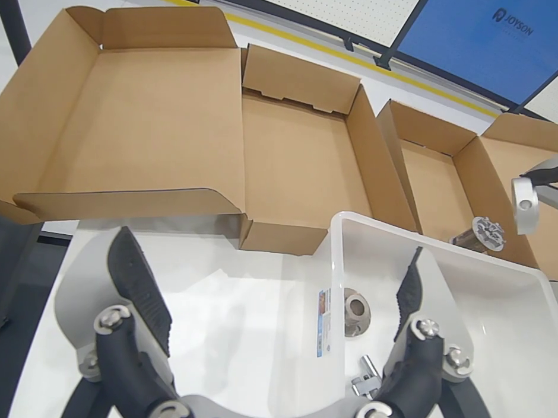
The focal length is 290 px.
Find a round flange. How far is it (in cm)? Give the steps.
Pixel: (358, 311)
Edge pixels: (357, 292), (357, 336)
Apparent size = 336 - 292 = 44 px
True size ≈ 5.0 cm
Distance from the camera = focal length × true size / apparent size = 290 × 5.0 / 44 = 33.0 cm
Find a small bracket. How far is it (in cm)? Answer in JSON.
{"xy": [367, 374], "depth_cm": 30.8}
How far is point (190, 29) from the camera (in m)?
0.40
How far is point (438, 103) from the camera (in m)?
2.00
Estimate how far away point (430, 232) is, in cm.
43.9
